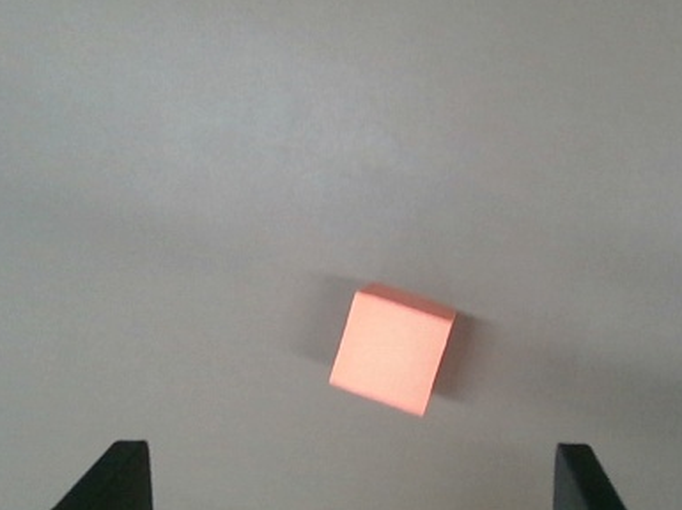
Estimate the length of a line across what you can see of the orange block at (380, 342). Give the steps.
Physical size ≈ 6.1 cm
Opposite edges: (343, 330), (437, 362)
Size in pixels = √((437 − 343)² + (362 − 330)²) = 99 px
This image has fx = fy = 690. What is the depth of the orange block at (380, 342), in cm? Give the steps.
Depth = focal length × physical size / size in pixels = 690 × 6.1 / 99 = 42.5 cm
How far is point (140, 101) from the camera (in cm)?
49.8
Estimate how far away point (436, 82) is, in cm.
46.9
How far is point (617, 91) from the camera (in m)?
0.453
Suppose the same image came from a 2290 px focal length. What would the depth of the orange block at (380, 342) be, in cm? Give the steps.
Depth = focal length × physical size / size in pixels = 2290 × 6.1 / 99 = 141.1 cm
